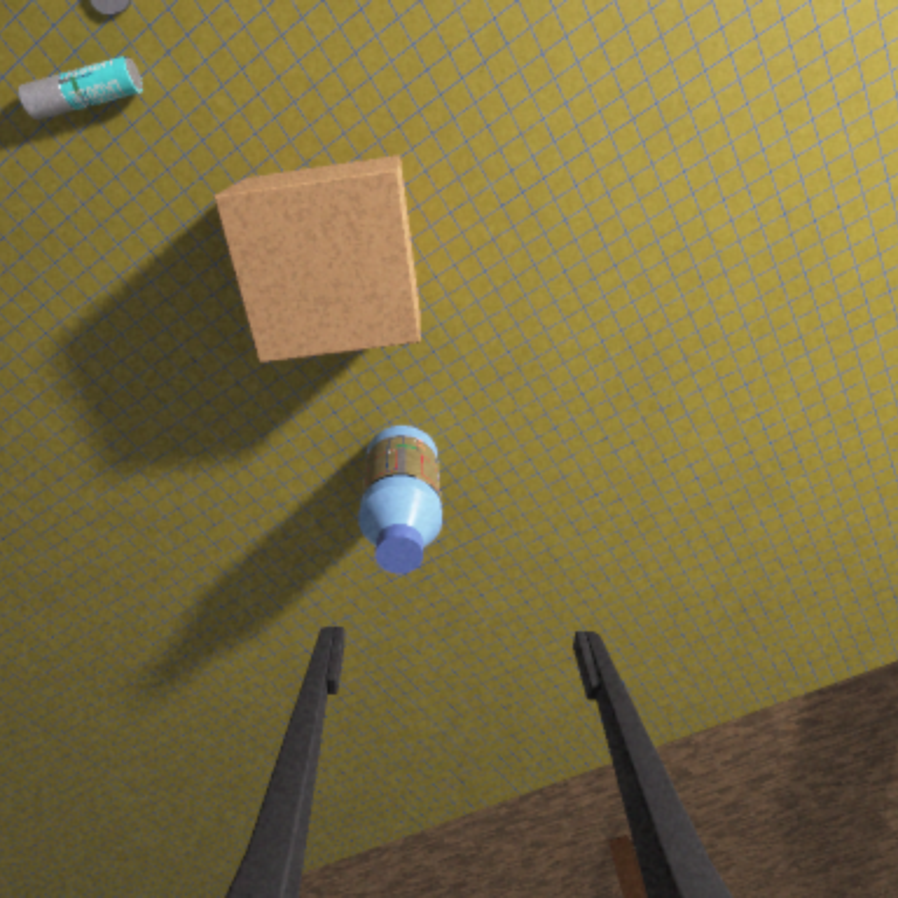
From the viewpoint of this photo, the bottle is 40 cm away.
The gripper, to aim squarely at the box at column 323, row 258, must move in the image up.
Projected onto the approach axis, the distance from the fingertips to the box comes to 25 cm.
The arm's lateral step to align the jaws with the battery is 20 cm left.
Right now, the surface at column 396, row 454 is 30 cm from the gripper tips.
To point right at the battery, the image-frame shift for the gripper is up.
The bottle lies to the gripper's left.
